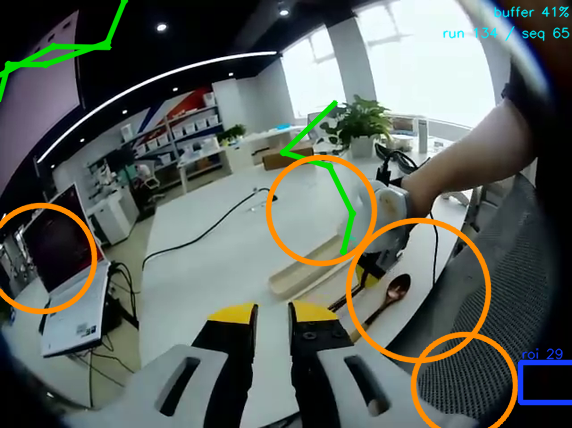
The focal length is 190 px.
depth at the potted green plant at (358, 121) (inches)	34
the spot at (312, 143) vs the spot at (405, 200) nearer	spot at (405, 200)
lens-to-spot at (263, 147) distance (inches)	188
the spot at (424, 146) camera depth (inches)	36
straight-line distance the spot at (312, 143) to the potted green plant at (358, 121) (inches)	12
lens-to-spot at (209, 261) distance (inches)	19
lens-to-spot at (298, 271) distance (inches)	15
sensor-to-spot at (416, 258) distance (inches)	13
